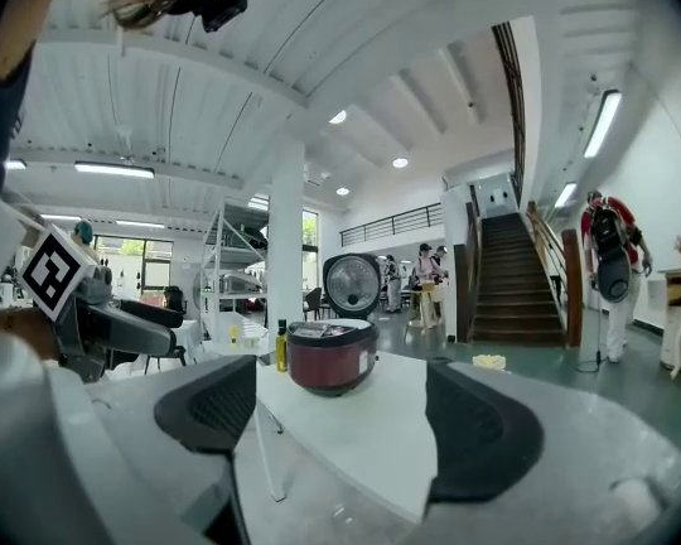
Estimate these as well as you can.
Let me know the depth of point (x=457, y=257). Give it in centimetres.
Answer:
224.0cm
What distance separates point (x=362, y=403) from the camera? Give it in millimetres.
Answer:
479mm
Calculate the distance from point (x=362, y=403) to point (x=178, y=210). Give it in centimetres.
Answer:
527.8cm
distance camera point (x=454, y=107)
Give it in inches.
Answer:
152.0in
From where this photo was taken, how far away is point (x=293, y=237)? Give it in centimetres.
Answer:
168.2cm
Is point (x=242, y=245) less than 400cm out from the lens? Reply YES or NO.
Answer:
YES
